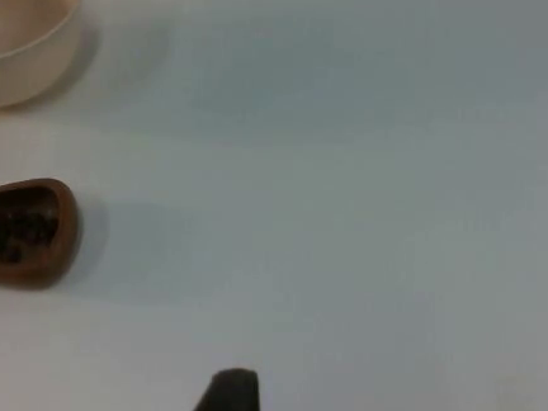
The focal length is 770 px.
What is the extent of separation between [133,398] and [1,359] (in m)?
0.08

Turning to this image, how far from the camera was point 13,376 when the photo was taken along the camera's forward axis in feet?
1.40

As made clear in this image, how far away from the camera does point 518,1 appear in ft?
2.08

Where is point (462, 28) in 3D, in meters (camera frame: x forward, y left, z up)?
(0.615, -0.150, 0.141)

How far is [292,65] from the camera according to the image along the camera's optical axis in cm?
59.3

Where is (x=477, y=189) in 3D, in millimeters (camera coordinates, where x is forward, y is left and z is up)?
(504, -133, 10)

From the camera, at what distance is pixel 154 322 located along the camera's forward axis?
1.465 ft

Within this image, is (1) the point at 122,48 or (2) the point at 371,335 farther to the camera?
(1) the point at 122,48

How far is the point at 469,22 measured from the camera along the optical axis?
2.034ft

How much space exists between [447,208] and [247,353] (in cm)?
16.2

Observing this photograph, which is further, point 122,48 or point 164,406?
point 122,48

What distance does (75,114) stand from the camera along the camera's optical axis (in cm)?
56.4

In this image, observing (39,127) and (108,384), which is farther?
(39,127)

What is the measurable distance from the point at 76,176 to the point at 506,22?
355mm

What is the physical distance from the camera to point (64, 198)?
0.48 metres

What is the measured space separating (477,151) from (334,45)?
15.1 cm

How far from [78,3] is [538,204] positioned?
336mm

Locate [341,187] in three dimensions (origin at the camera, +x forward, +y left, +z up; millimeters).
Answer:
(509, -45, 12)

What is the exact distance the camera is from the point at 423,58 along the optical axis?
0.59 metres

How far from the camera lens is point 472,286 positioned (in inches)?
17.89

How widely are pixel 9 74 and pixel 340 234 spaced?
0.24 metres
